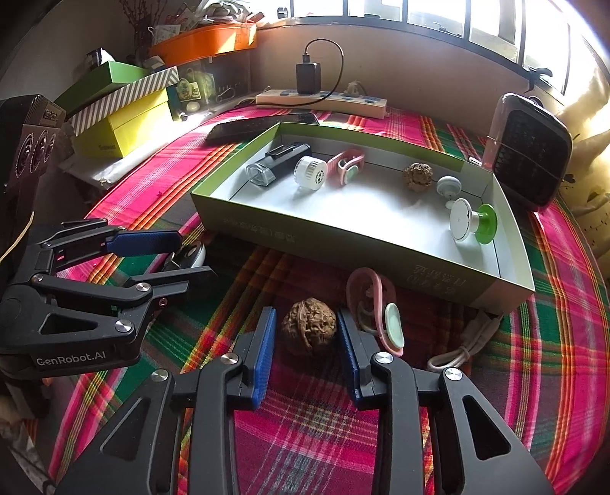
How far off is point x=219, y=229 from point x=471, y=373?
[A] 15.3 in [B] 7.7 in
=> [B] 7.7 in
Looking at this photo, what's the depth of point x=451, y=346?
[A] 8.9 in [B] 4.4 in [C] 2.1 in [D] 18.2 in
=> [B] 4.4 in
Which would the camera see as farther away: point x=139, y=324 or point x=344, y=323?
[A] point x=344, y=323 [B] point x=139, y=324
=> [A] point x=344, y=323
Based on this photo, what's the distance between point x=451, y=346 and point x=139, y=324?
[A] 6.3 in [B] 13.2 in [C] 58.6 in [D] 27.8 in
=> [A] 6.3 in
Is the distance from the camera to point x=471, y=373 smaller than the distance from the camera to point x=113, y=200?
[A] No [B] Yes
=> [B] Yes
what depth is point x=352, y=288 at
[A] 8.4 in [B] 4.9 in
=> [B] 4.9 in
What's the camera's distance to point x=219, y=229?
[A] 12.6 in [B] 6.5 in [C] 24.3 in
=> [B] 6.5 in
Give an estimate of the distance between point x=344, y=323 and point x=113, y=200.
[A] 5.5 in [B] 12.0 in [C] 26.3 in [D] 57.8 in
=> [B] 12.0 in
